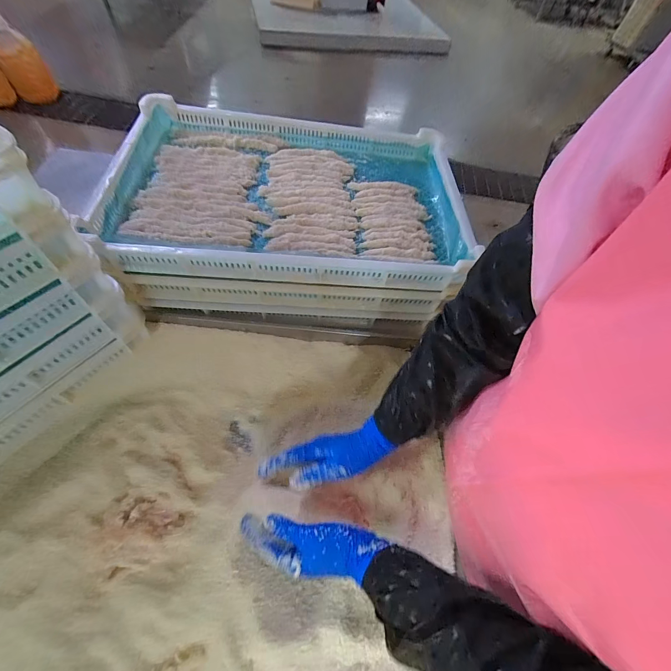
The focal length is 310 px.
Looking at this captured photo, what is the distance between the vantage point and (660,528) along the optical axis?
14.3 cm

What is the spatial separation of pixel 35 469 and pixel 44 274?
0.325 meters

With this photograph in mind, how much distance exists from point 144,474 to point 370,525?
1.095 feet

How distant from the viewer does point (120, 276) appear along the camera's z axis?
1.532 feet

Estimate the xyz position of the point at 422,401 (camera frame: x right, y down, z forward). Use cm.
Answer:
(10.9, 8.4, 39.1)

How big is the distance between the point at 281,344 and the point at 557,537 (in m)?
0.457

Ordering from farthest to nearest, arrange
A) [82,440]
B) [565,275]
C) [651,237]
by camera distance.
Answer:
[82,440]
[565,275]
[651,237]

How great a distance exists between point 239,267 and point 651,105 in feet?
1.425

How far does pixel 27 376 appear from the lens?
37.0 cm

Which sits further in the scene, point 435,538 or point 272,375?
point 272,375

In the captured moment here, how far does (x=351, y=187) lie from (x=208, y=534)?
0.617 m

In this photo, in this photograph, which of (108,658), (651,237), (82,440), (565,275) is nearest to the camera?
(651,237)

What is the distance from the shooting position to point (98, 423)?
501 millimetres

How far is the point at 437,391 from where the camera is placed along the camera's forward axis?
39.1cm

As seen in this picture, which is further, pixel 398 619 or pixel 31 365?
pixel 31 365

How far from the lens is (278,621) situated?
381mm

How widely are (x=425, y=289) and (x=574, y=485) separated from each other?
1.174 ft

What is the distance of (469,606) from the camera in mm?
280

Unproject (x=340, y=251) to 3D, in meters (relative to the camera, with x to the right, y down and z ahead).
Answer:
(0.008, -0.135, 0.498)

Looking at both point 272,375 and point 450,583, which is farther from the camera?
point 272,375

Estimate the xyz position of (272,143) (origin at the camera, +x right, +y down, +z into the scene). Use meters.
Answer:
(-0.130, -0.392, 0.636)

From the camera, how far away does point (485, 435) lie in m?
0.268

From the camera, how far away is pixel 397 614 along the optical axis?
29.8cm
